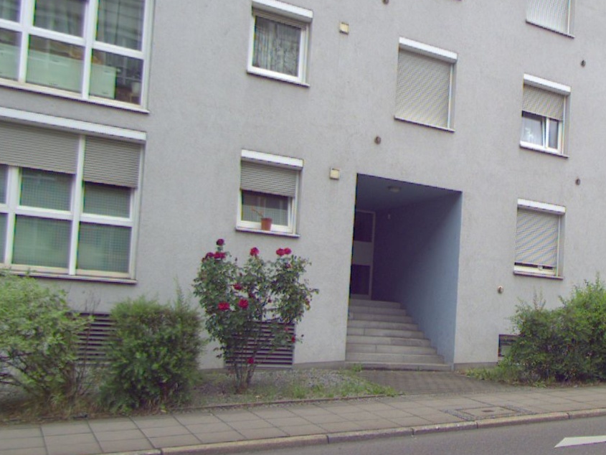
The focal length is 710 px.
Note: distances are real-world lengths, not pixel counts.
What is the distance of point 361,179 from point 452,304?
10.5 ft

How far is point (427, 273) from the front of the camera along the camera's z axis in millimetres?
15601

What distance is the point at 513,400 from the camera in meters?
10.1

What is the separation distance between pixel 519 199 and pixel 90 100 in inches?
349

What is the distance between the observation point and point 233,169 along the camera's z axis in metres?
13.0

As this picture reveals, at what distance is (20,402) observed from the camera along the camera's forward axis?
950cm

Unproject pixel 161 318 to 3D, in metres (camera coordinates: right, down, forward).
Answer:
(-1.90, 1.22, 10.11)

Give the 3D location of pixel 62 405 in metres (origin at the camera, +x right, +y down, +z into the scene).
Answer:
(-2.90, 2.11, 9.12)

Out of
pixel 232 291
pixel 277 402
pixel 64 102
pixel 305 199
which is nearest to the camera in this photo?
pixel 277 402

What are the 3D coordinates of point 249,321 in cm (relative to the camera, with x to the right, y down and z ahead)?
(-81, 144, 1137)

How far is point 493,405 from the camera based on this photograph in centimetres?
961

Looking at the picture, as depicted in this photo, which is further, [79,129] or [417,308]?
[417,308]

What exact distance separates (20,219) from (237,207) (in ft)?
11.2

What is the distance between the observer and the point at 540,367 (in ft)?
41.7

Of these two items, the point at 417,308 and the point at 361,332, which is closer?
the point at 361,332

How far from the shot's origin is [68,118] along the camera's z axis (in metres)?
12.1

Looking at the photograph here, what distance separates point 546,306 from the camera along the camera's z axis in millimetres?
12746

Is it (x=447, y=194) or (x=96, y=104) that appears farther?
(x=447, y=194)

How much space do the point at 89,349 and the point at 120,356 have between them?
0.51m

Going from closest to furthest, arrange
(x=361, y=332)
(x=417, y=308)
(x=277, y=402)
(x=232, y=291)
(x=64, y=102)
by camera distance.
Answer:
(x=277, y=402) < (x=232, y=291) < (x=64, y=102) < (x=361, y=332) < (x=417, y=308)

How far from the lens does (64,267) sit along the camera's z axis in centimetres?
1204

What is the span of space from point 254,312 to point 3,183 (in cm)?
428

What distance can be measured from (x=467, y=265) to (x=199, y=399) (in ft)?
22.9
